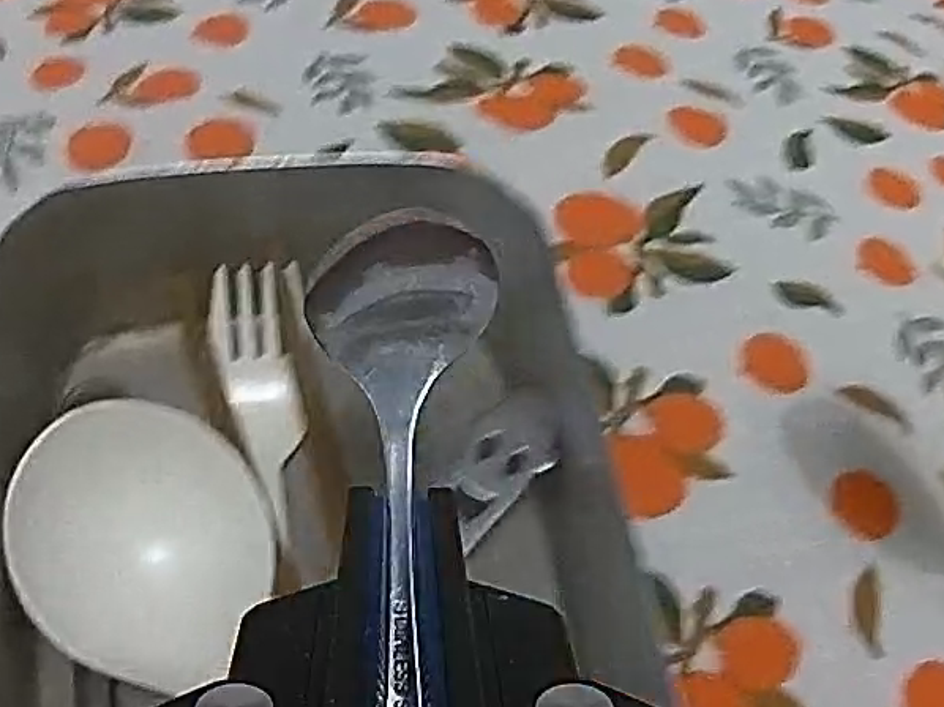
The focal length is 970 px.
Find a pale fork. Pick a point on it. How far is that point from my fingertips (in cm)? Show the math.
Where the fingertips would meet: at (399, 529), depth ~ 13.1 cm
Pale fork: at (258, 374), depth ~ 23.1 cm
Ahead = object depth - fingertip depth = 23.1 - 13.1 = 10.0 cm
Right of the fingertips ~ -3.4 cm
Down from the fingertips ~ -1.1 cm
Distance = sqrt(ahead**2 + right**2 + down**2) = sqrt(10.0**2 + (-3.4)**2 + (-1.1)**2) = 10.6 cm
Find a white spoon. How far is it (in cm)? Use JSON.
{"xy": [134, 524], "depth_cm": 19.2}
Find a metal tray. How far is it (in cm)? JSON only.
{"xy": [100, 281], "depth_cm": 23.2}
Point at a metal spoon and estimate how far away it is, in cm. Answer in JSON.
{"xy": [406, 295], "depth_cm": 14.6}
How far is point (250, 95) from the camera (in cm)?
32.4
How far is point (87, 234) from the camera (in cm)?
22.2
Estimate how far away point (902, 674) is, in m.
0.199
